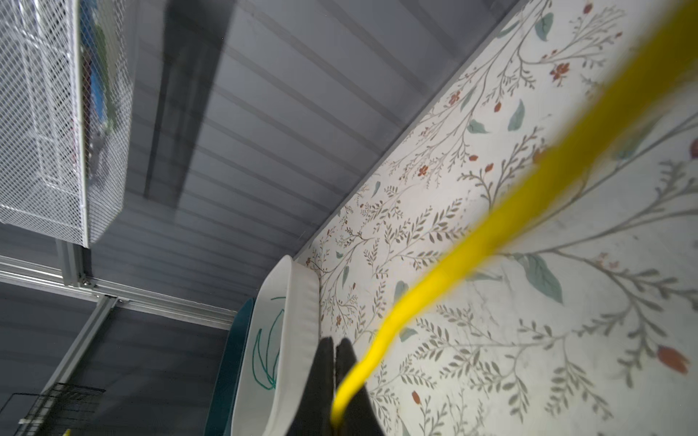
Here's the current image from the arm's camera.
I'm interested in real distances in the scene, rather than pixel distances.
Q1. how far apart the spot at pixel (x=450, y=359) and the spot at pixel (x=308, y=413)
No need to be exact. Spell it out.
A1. Seven inches.

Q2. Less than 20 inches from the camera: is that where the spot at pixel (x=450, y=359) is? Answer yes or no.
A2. Yes.

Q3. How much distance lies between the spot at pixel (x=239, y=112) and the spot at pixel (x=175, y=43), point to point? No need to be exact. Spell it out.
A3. Four inches.

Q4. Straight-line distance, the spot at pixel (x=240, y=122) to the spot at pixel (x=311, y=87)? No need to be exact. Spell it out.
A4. Five inches.

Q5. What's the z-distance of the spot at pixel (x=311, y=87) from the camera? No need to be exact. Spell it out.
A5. Fourteen inches.

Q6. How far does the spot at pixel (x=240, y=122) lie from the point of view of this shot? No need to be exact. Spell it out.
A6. Sixteen inches.

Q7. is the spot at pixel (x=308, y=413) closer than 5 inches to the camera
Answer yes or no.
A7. Yes.

